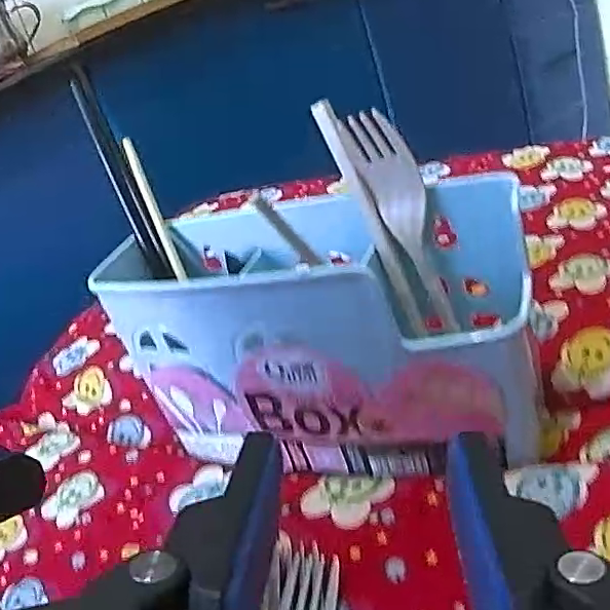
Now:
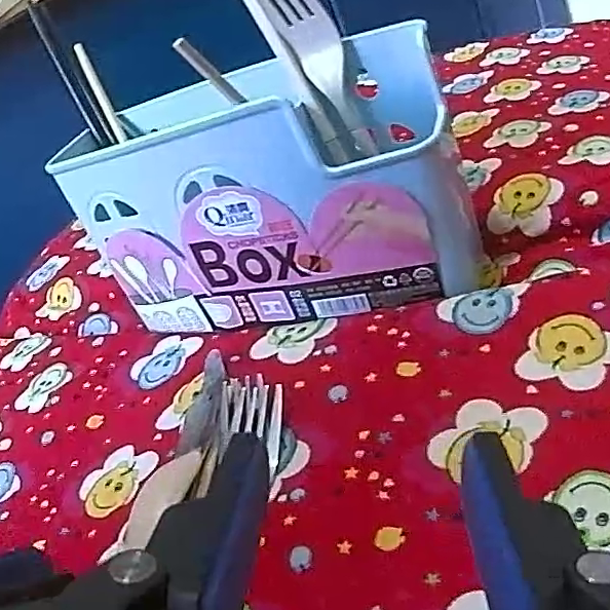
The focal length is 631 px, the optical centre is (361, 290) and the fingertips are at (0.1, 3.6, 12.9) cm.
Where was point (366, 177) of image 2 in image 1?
[445, 355]
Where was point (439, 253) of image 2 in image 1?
[508, 426]
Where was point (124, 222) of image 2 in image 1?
[173, 355]
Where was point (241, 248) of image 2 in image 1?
[301, 403]
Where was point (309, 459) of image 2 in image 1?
out of view
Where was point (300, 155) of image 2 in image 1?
[378, 329]
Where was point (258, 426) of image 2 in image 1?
[313, 600]
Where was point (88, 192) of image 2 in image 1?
[135, 319]
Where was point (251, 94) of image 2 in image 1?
[324, 250]
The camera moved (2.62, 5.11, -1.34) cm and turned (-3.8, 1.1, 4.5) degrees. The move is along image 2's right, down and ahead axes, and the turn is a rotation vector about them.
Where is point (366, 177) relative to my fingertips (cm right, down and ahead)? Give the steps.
Match in image 1: (445, 355)
Lens distortion: small
Without the rotation = (445, 355) rotated by (3.8, -1.1, -4.5) degrees = (436, 307)
Shift in y = 307 − 177 = 130 px
Pixels from centre = 307 − 290 = 17 px
Depth = (focal length × move down − pixels from centre × move ahead) ÷ shift = (631 × 5.11 − 17 × (-1.34)) ÷ 130 = (3224.41 − (-22.78)) ÷ 130 = 3247.19 ÷ 130 = 25.0 cm
Right of the camera = (x − centre x) × depth ÷ focal length = (366 − 361) × 25.0 ÷ 631 = 0.2 cm
Down from the camera = (y − centre y) × depth ÷ focal length = (177 − 290) × 25.0 ÷ 631 = -4.5 cm
From the fingertips = (right, down, depth) − fingertips = (0.2, -4.5, 25.0) − (0.1, 3.6, 12.9) = (0.1, -8.1, 12.1) cm
Is that point where the fingertips would close? no
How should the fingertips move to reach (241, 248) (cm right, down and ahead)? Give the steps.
Match in image 1: (301, 403)
Lens distortion: small
Without the rotation = (301, 403) rotated by (3.8, -1.1, -4.5) degrees = (297, 365)
Shift in y = 365 − 248 = 117 px
Pixels from centre = 365 − 290 = 75 px
Depth = (focal length × move down − pixels from centre × move ahead) ÷ shift = (631 × 5.11 − 75 × (-1.34)) ÷ 117 = (3224.41 − (-100.5)) ÷ 117 = 3324.91 ÷ 117 = 28.4 cm
Right of the camera = (x − centre x) × depth ÷ focal length = (241 − 361) × 28.4 ÷ 631 = -5.4 cm
Down from the camera = (y − centre y) × depth ÷ focal length = (248 − 290) × 28.4 ÷ 631 = -1.9 cm
From the fingertips = (right, down, depth) − fingertips = (-5.4, -1.9, 28.4) − (0.1, 3.6, 12.9) = (-5.5, -5.5, 15.5) cm
Is that point where the fingertips would close? no
